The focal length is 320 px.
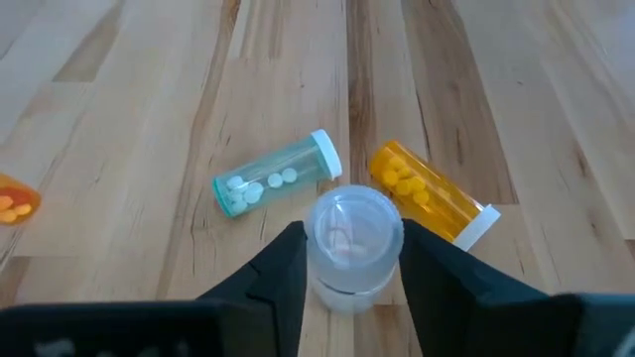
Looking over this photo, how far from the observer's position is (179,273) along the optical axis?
0.504 feet

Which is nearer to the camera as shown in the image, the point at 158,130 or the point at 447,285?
the point at 447,285

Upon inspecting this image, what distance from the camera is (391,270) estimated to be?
4.07 inches

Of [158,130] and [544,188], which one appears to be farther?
[158,130]

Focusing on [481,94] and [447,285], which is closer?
[447,285]

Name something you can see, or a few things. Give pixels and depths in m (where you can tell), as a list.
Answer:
- blue-green bottle [278, 174]: 0.168 m
- clear bottle [353, 238]

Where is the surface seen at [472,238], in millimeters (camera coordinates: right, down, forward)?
(64, 26, 137)

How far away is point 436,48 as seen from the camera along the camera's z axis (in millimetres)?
226

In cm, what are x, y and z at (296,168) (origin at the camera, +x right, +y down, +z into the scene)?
(-1.4, -0.6, 17.0)

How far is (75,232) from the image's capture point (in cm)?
16.7

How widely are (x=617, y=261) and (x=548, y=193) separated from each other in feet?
0.132

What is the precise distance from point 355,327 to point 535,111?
16.5cm

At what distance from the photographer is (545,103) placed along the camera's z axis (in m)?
0.196

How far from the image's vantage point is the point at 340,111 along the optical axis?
0.200 metres

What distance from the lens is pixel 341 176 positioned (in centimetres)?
17.6

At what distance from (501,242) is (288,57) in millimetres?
178

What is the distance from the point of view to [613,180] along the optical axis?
16.7cm

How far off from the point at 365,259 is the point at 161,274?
0.109m
